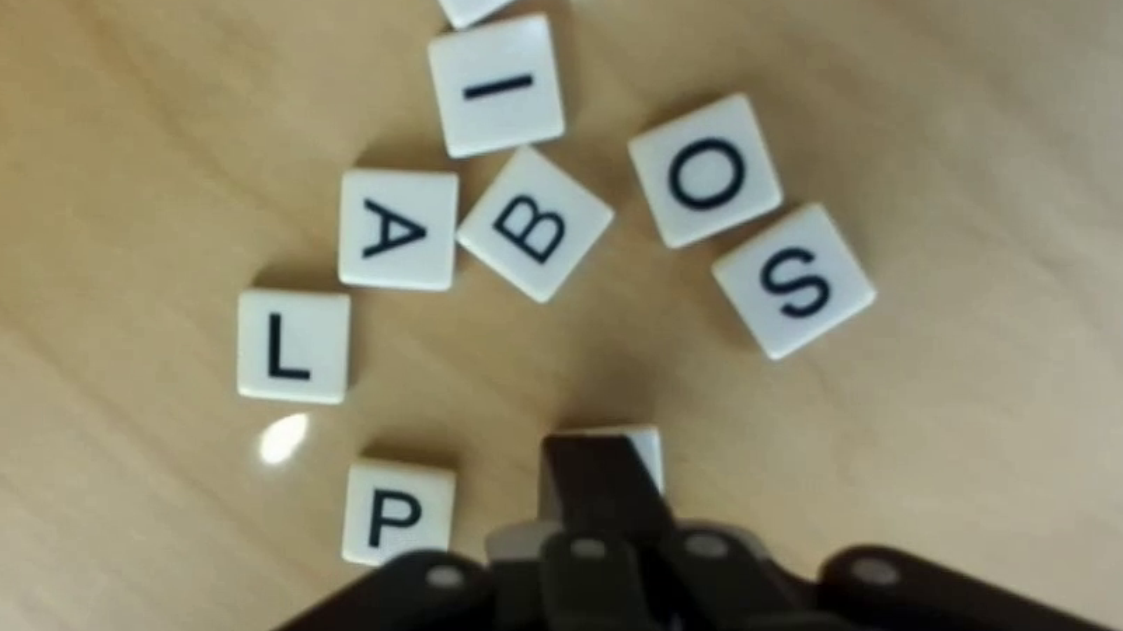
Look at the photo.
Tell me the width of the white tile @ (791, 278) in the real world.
My estimate is 19 mm.
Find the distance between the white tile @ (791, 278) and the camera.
Somewhere near 161 mm.
